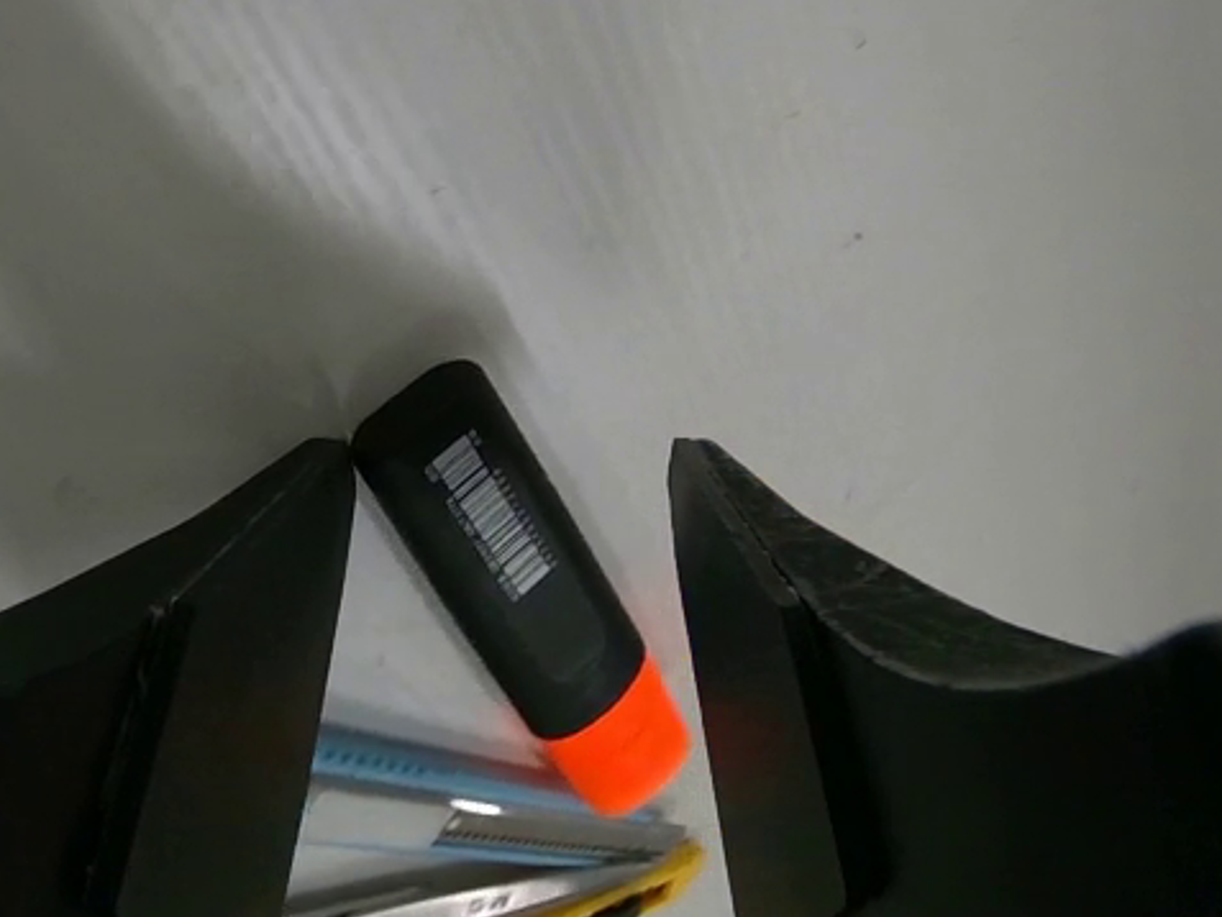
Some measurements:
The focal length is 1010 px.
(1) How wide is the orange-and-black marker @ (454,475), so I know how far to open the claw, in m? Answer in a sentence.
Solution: The real width of the orange-and-black marker @ (454,475) is roughly 0.024 m.
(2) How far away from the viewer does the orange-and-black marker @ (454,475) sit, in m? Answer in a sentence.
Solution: The orange-and-black marker @ (454,475) lies at roughly 0.149 m from the camera.
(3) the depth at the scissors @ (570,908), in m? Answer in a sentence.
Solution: In camera coordinates, the scissors @ (570,908) has a depth of 0.217 m.
